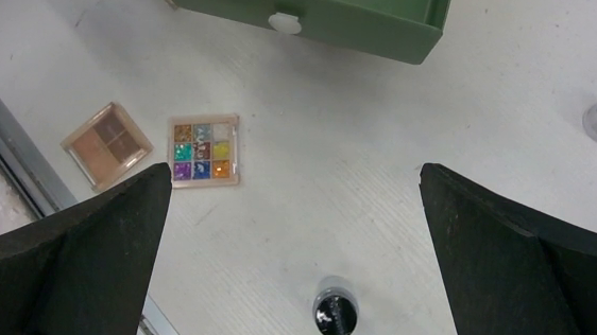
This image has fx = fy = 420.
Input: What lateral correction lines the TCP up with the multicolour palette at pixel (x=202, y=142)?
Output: Best guess: 9.2 cm left.
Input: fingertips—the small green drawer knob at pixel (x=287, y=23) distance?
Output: The small green drawer knob at pixel (x=287, y=23) is 13.2 cm away.
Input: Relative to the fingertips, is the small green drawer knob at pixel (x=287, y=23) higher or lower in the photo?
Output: In the photo, the small green drawer knob at pixel (x=287, y=23) appears higher than the fingertips.
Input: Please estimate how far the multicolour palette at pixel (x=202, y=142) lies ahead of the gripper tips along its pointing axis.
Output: Approx. 17.2 cm.
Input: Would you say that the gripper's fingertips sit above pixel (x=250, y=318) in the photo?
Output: Yes.
